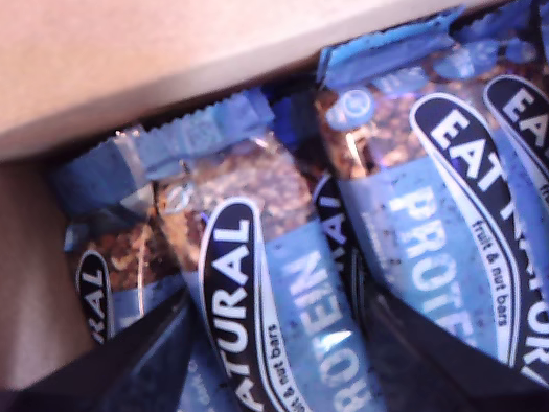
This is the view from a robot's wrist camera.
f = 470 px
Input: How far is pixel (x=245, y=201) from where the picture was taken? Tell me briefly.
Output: About 116mm.
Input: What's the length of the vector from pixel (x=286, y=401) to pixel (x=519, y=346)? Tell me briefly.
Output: It comes to 61mm.
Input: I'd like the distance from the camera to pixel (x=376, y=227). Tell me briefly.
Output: I'd estimate 119mm.
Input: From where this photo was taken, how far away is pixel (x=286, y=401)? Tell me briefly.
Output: Approximately 122mm.
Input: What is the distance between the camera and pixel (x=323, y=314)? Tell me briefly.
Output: Around 122mm.
